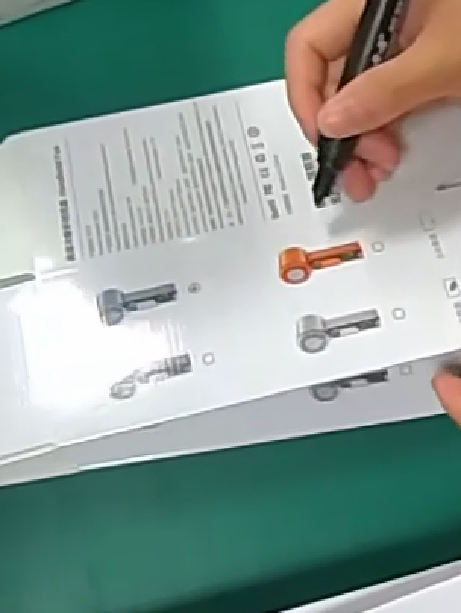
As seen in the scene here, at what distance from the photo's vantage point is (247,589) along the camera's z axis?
34.9 centimetres

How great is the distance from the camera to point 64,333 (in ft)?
1.118

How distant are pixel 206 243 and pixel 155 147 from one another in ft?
0.166

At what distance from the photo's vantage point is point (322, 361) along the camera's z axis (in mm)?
319

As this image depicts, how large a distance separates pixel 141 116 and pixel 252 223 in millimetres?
71

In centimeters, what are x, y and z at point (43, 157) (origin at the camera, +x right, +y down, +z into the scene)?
(-7.7, -6.2, 37.0)

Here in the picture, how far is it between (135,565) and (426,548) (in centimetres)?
11.5

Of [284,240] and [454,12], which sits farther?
[284,240]

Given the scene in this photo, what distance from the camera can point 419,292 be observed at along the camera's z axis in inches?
12.86

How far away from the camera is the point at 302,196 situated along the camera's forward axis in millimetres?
352

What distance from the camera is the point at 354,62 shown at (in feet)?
1.021

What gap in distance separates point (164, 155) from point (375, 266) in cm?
10.0

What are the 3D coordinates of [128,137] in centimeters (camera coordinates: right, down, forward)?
(-4.2, -7.1, 37.2)

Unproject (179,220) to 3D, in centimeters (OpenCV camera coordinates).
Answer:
(-2.0, -3.4, 35.3)

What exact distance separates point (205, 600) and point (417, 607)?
95 mm

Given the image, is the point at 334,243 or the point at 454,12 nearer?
the point at 454,12

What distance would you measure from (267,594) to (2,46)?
258 mm

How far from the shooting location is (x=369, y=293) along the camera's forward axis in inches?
12.94

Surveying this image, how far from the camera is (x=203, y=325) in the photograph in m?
0.331

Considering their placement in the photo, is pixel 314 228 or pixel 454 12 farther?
pixel 314 228

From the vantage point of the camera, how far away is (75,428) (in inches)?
12.70
